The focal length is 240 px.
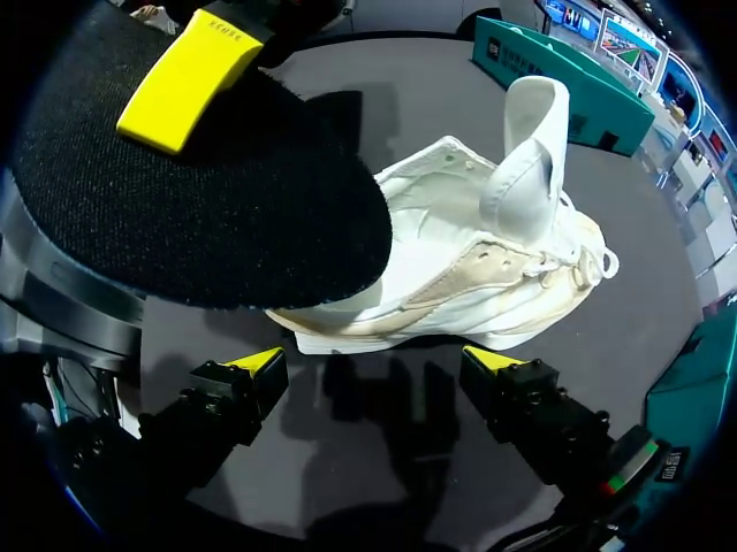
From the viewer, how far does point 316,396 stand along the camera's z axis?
0.168 meters

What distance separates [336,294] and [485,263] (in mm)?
59

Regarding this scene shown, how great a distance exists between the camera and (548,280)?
0.410 ft

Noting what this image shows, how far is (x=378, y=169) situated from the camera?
0.852 ft

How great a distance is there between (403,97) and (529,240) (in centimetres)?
36.1

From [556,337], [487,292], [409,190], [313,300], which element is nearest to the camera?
[313,300]

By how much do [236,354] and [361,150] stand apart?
264 mm

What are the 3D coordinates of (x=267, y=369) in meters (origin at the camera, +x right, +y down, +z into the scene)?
(-0.044, 0.044, 0.088)

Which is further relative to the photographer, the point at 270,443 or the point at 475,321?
the point at 270,443

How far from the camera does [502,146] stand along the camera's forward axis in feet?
0.880

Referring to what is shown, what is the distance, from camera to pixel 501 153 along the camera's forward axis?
0.860ft

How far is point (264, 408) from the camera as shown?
8.2 centimetres

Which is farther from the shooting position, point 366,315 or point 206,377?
point 366,315

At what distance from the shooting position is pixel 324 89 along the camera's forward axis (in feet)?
1.221

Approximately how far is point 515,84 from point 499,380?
0.384 ft

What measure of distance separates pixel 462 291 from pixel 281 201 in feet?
0.257

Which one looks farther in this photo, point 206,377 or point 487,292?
point 487,292

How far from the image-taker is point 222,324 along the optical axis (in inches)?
7.77

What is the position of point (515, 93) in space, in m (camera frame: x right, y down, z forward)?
(0.060, -0.072, 0.071)

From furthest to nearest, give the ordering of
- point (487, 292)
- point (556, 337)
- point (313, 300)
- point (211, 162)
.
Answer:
1. point (556, 337)
2. point (487, 292)
3. point (313, 300)
4. point (211, 162)

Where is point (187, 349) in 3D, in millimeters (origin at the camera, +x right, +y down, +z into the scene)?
(-194, 88, 188)

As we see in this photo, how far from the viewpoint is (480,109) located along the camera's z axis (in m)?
0.310
